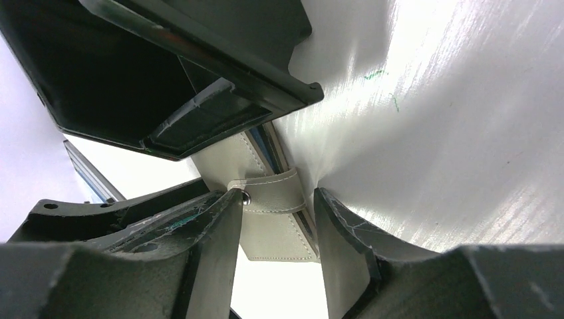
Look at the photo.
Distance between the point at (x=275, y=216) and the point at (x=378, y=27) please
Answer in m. 0.105
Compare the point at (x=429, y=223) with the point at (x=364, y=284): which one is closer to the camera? point at (x=364, y=284)
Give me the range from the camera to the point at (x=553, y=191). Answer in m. 0.085
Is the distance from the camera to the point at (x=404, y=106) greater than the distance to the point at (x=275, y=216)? nope
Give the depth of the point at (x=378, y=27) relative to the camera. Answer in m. 0.099
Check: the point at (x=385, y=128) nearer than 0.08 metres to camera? nope
